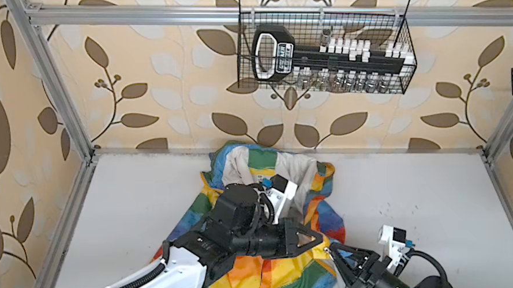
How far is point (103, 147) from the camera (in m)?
1.265
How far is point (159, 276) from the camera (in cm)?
54.9
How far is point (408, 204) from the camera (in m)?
1.098
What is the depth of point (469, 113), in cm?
116.2
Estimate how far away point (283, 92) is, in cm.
110.5
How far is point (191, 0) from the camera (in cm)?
91.8
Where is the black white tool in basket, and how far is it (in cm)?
(275, 53), 84.4 cm
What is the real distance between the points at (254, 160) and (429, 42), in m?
0.498
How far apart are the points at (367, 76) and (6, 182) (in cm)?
79.1
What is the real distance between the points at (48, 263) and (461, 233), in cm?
102.9
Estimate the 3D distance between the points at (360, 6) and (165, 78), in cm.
49.9
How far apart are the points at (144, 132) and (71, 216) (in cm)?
30.3
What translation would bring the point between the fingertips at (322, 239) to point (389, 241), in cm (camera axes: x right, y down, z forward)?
12.4, 0.4, 0.8
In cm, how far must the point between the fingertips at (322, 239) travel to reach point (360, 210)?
34.9
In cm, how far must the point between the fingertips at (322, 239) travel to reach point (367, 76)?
35.9
